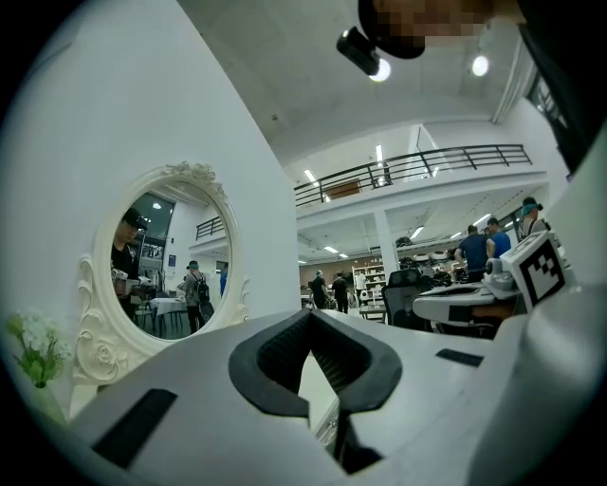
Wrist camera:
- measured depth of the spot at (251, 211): 74.0 centimetres.
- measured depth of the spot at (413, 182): 235.4 centimetres.
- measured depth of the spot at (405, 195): 244.1 centimetres.
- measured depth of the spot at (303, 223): 336.4 centimetres.
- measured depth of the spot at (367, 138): 366.5 centimetres.
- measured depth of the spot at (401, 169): 291.8 centimetres.
